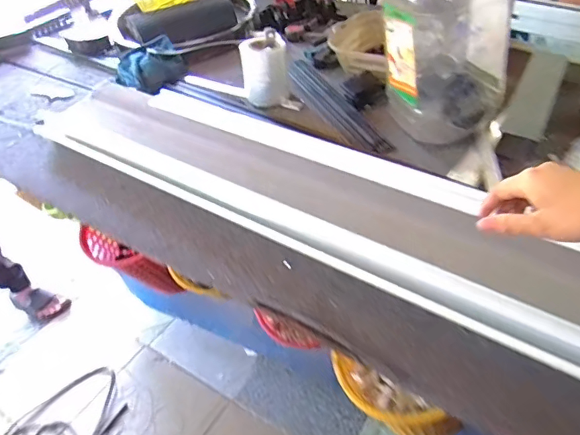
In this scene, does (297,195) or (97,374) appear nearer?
(297,195)

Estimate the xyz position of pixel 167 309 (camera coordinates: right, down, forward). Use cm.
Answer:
(-45.0, 34.2, 189.3)

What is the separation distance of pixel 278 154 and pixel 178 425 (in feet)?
4.310

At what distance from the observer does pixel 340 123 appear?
0.846 m

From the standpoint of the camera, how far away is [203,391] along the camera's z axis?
1806 mm

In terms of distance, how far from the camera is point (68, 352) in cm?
207.5

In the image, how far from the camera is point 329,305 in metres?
0.580

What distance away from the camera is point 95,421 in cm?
183.1

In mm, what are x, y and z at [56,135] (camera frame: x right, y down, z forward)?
(-414, -150, 910)

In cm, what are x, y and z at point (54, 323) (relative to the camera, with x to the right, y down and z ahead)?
(-99.5, 44.7, 221.4)

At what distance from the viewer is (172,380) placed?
6.102 ft

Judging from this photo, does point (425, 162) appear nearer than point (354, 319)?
No

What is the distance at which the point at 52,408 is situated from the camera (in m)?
1.899

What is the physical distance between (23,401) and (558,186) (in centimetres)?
209.9

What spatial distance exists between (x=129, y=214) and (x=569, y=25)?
2.944ft

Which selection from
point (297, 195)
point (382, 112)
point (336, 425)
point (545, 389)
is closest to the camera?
point (545, 389)

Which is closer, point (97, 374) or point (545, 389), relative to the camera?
point (545, 389)

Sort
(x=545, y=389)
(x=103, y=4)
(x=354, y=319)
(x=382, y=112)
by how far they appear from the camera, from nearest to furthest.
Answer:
1. (x=545, y=389)
2. (x=354, y=319)
3. (x=382, y=112)
4. (x=103, y=4)

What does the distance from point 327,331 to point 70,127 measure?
651 millimetres

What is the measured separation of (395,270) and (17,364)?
6.699 feet

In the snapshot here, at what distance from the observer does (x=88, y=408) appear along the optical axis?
6.115ft

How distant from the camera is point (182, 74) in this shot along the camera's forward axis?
1.083m

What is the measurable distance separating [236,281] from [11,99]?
2.672 feet
